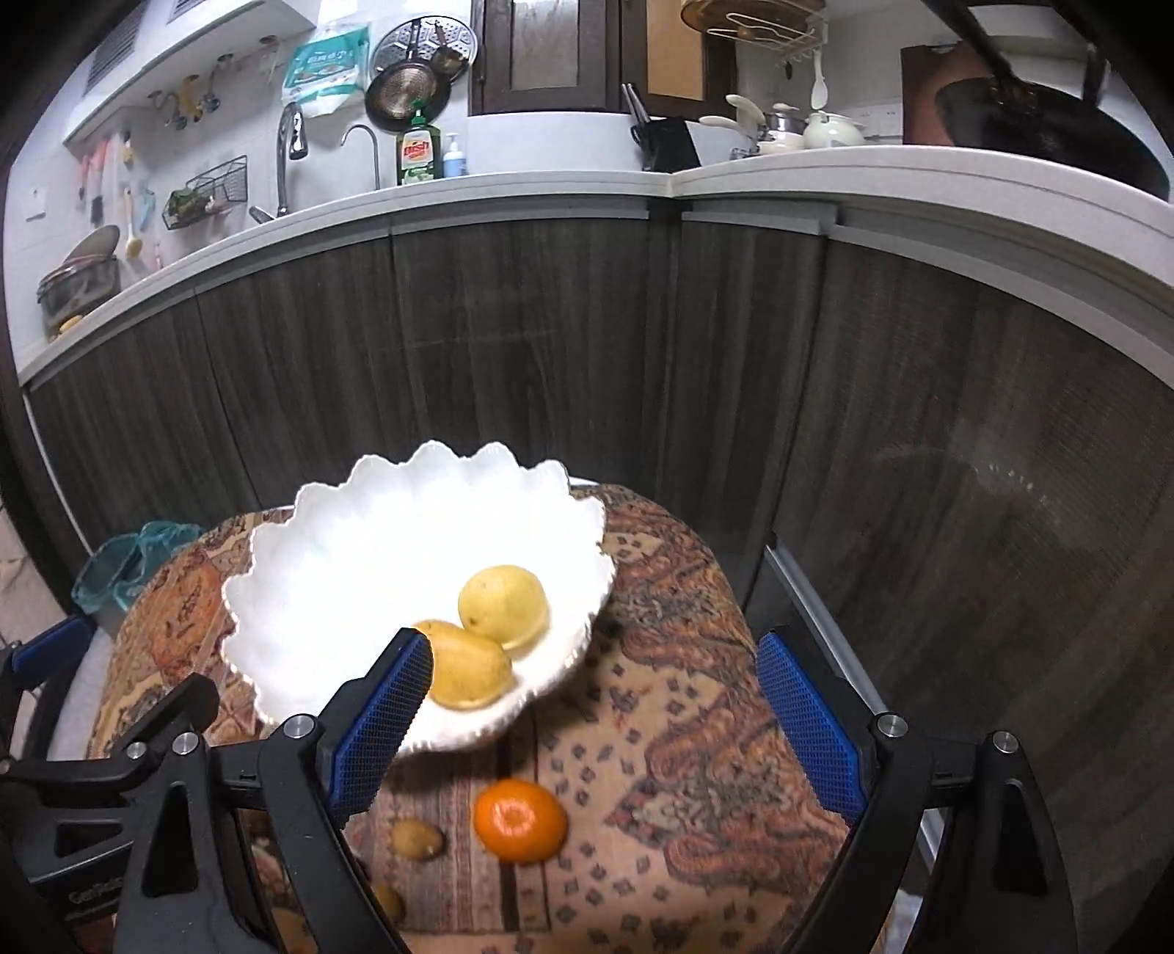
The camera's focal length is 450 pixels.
[request] In a depth map coloured red for near and blue for far, would the orange seen at (519, 820) be bluer than the round yellow lemon seen at (503, 606)?
[A] yes [B] no
[reply] B
[request] If objects were handed over in order from the top of the image to the bottom, which of the round yellow lemon seen at (503, 606) or the orange seen at (519, 820) would be handed over last?
[A] the orange [B] the round yellow lemon
[reply] A
[request] After a pan to centre the white scalloped bowl seen at (345, 558) that stops halfway, on which side of centre does the white scalloped bowl seen at (345, 558) remain, left or right?
[A] right [B] left
[reply] B
[request] Starting at the middle of the photo, does the path to the white scalloped bowl seen at (345, 558) head away from or towards the right border?
[A] away from [B] towards
[reply] A
